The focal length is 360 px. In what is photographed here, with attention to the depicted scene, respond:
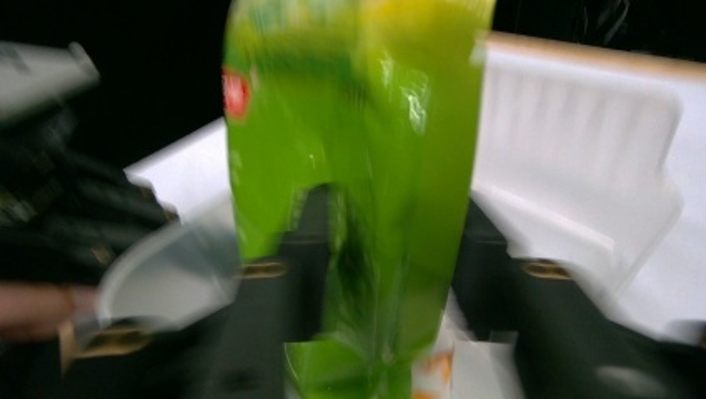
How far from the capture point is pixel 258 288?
0.07m

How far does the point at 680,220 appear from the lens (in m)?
0.22

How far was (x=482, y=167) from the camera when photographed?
26.2 cm

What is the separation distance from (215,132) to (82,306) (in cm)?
30.0

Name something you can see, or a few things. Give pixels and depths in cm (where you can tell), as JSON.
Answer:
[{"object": "container", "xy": [573, 167], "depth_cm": 20.8}, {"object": "blurred pouch", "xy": [358, 150]}]

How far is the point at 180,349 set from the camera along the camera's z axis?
63mm

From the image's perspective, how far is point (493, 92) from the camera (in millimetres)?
225

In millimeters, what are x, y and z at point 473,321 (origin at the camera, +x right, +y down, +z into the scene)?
(27, 27, 79)

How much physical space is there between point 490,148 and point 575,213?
2.61 inches

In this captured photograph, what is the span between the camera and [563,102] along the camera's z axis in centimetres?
19.6

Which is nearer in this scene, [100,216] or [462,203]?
[462,203]

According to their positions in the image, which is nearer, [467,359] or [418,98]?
[418,98]

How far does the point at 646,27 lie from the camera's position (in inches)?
52.96

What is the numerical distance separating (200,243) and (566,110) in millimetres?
203

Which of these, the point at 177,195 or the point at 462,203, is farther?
the point at 177,195

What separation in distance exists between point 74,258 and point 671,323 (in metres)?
0.28

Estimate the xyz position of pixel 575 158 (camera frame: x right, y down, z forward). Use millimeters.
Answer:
(127, -23, 204)

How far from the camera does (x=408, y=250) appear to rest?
7.6cm
